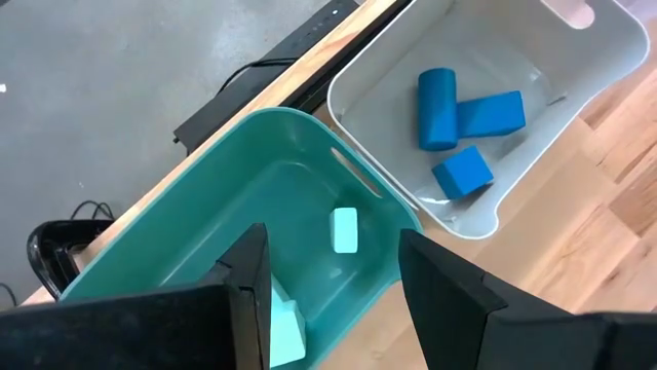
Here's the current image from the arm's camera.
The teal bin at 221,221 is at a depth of 10.8 inches.
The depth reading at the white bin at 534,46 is 11.1 inches.
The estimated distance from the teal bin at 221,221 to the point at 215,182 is 2.0 inches.
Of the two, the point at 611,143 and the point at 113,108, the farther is the point at 113,108.
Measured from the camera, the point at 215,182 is 9.2 inches away.
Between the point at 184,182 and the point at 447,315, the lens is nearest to the point at 447,315.
